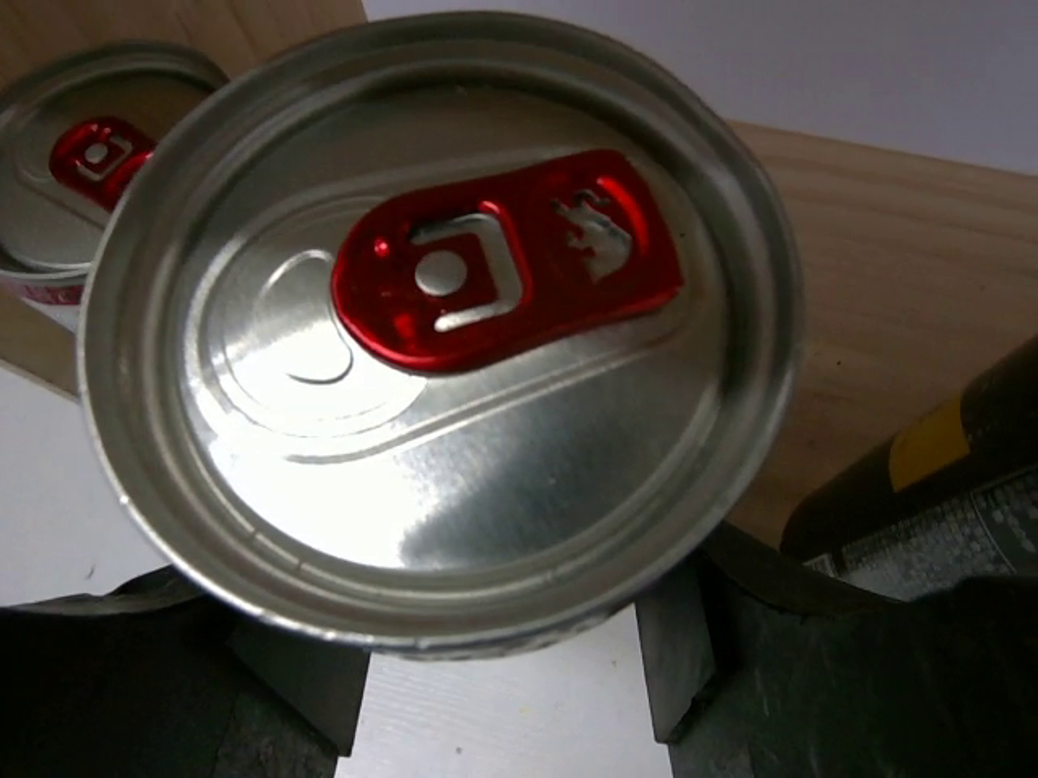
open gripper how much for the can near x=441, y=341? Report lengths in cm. 8.2
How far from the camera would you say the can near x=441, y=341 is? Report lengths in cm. 7.1
